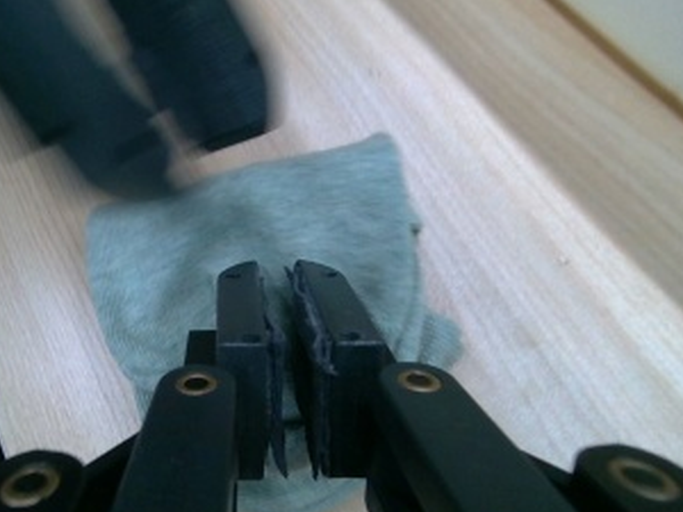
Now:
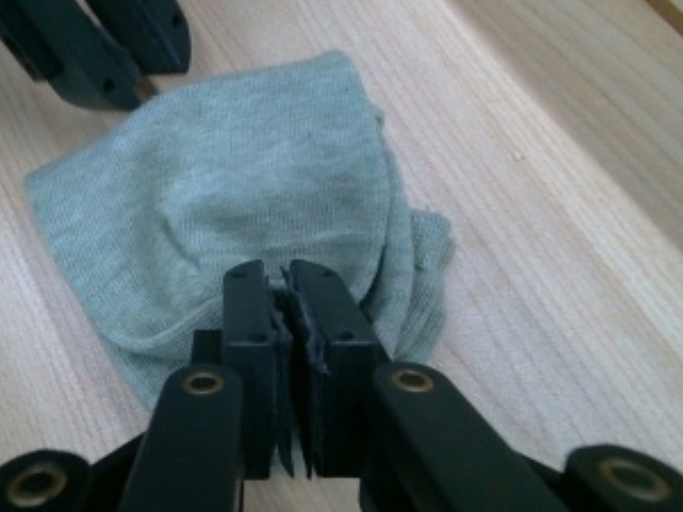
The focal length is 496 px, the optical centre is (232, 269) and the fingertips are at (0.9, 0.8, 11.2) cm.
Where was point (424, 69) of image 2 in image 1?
[470, 176]
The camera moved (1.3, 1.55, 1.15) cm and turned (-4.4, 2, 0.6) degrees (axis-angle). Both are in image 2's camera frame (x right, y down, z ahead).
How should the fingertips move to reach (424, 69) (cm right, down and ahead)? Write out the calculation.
Match in image 1: (470, 176)
Lens distortion: small
Without the rotation = (470, 176) rotated by (4.4, -2, -0.6) degrees = (452, 135)
Shift in y = 135 − 69 = 66 px
Pixels from centre = 135 − 269 = -134 px
Depth = (focal length × move down − pixels from centre × move ahead) ÷ shift = (496 × 1.55 − (-134) × 1.15) ÷ 66 = (768.8 − (-154.1)) ÷ 66 = 922.9 ÷ 66 = 14.0 cm
Right of the camera = (x − centre x) × depth ÷ focal length = (424 − 232) × 14.0 ÷ 496 = 5.4 cm
Down from the camera = (y − centre y) × depth ÷ focal length = (69 − 269) × 14.0 ÷ 496 = -5.6 cm
Offset = (right, down, depth) − fingertips = (5.4, -5.6, 14.0) − (0.9, 0.8, 11.2) = (4.5, -6.4, 2.8) cm
Would the fingertips close on that exact spot? no
